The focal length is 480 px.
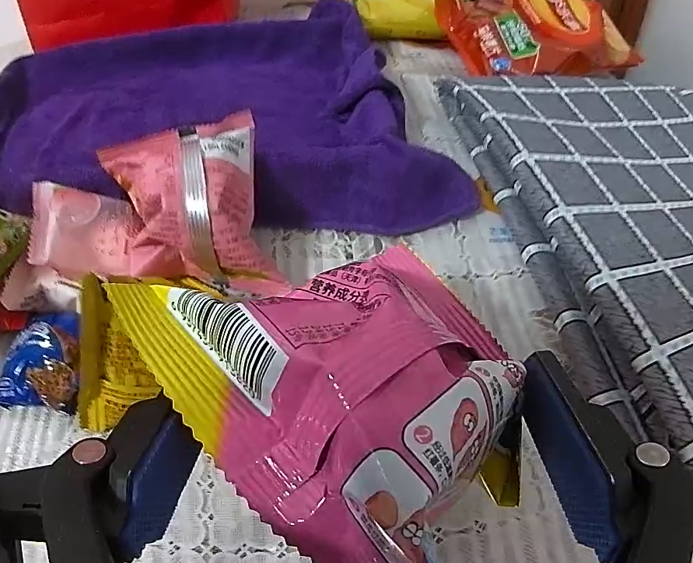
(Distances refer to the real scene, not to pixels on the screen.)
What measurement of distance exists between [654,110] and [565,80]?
0.256 feet

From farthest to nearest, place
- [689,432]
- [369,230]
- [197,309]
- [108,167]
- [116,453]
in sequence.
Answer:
1. [369,230]
2. [108,167]
3. [689,432]
4. [197,309]
5. [116,453]

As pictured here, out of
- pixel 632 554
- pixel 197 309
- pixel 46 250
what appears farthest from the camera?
pixel 46 250

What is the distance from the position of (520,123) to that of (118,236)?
9.22 inches

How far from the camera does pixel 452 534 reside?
0.503 ft

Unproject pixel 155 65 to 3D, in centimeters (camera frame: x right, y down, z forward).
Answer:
(-16.9, -18.2, 36.1)

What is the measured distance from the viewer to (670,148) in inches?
10.83

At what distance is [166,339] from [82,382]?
0.091 meters

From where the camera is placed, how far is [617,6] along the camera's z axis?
0.471 metres

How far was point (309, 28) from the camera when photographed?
0.361 m

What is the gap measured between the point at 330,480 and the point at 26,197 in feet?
0.818

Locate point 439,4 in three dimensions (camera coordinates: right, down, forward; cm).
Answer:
(8.4, -25.2, 37.9)

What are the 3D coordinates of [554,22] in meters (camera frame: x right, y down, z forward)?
(0.184, -0.227, 0.350)

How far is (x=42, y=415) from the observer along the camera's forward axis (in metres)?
0.176

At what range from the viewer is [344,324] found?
9.0 centimetres

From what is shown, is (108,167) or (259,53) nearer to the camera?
(108,167)

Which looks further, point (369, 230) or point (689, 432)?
point (369, 230)

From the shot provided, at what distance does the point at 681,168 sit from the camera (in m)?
0.259

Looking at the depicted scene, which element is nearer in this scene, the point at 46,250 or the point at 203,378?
the point at 203,378

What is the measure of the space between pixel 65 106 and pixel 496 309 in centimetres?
36.6

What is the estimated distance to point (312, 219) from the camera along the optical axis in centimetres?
24.7

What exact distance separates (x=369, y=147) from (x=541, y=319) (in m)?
0.121

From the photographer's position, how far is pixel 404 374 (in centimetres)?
8.0
